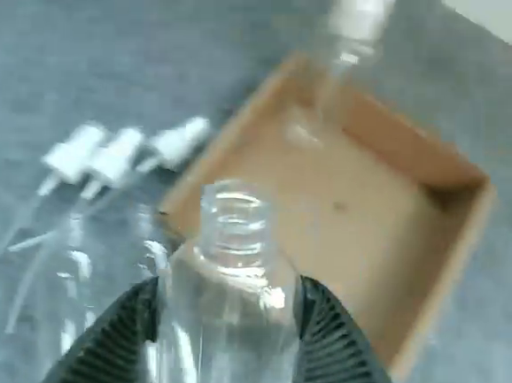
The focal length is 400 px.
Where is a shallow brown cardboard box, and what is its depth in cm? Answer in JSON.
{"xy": [383, 208], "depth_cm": 28.1}
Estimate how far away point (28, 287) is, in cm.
23.7
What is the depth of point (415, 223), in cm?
28.0
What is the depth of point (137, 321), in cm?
10.2
